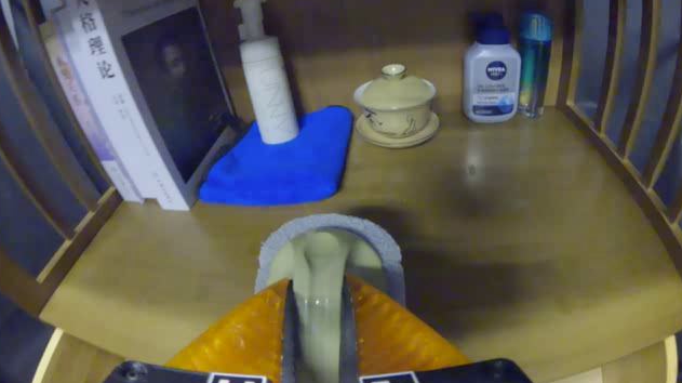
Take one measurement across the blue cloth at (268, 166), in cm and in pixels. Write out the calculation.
True size ≈ 14.6 cm
Edges: (204, 181), (347, 148)
Size in pixels = √((347 − 204)² + (181 − 148)²) = 147 px
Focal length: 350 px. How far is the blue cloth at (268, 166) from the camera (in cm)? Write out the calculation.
Depth = focal length × true size ÷ size in pixels = 350 × 14.6 ÷ 147 = 34.8 cm
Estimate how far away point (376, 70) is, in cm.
38.6
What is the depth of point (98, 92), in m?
0.254
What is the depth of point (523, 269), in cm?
19.5
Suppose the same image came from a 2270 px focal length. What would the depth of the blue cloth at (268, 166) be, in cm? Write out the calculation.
Depth = focal length × true size ÷ size in pixels = 2270 × 14.6 ÷ 147 = 225.5 cm
